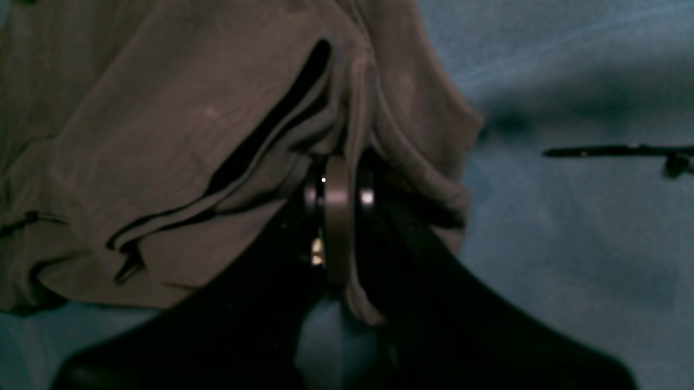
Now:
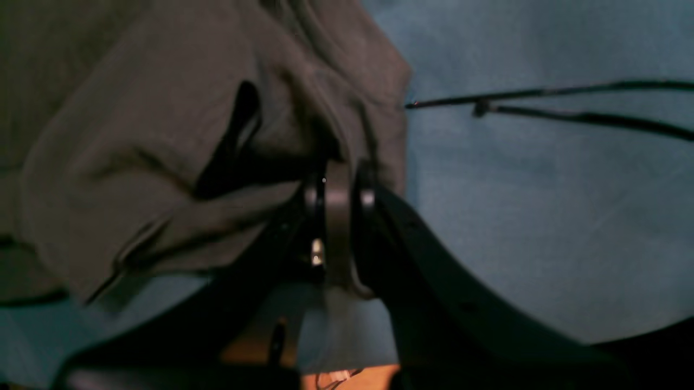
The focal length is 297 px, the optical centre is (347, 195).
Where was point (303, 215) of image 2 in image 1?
on the gripper
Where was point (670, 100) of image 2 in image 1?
out of view
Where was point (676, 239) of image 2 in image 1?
out of view
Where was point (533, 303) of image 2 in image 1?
out of view
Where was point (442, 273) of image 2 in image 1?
on the gripper
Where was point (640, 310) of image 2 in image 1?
out of view
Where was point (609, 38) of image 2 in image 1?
out of view
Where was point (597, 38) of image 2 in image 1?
out of view
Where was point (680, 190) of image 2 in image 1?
out of view
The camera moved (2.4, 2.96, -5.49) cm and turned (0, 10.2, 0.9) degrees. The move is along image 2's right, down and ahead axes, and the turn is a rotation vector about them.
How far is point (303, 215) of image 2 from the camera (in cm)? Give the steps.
Same point in image 1: it moves with the camera, so can't triangulate
Estimated depth ~ 8.7 cm
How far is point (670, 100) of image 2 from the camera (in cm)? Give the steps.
Same point in image 1: out of view, so can't triangulate
Estimated depth ~ 11.5 cm
